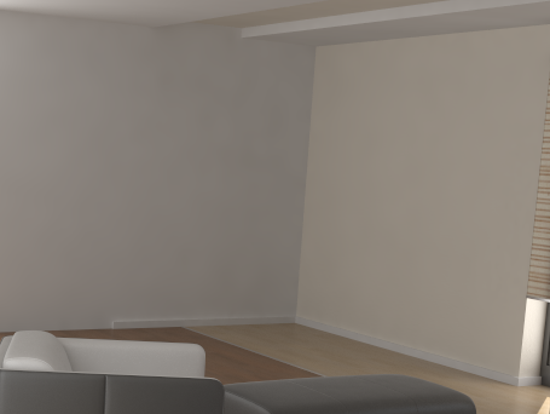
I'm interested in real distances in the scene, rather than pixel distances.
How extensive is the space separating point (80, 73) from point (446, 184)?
3008mm

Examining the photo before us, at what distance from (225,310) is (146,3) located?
10.3 feet

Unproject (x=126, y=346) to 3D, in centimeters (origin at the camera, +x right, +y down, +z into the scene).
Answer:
(-66, 62, 471)

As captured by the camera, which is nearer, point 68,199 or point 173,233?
point 68,199

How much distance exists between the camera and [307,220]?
991 centimetres

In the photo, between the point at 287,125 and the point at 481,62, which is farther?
the point at 287,125

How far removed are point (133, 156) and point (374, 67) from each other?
214 centimetres

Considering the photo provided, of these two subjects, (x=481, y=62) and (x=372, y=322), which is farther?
(x=372, y=322)

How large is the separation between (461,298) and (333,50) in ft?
8.70

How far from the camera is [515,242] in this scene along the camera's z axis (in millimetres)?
7870

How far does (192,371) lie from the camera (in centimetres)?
476

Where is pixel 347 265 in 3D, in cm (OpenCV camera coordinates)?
(62, 51, 941)

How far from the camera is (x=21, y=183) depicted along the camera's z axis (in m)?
8.38

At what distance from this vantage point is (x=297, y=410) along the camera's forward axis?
16.7 ft

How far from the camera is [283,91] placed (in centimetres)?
973

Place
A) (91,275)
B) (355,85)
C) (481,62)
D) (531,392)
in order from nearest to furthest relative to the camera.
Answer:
1. (531,392)
2. (481,62)
3. (91,275)
4. (355,85)

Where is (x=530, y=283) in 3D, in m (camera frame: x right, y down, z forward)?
(1.77, 0.55, 7.72)

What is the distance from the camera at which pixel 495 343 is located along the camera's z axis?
7.98 m

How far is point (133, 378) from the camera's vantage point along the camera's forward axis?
4018mm

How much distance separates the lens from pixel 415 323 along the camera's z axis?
8.68m

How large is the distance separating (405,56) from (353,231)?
1.53 meters

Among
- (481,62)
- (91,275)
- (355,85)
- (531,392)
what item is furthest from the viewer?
(355,85)

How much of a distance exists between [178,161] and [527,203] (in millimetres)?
2950
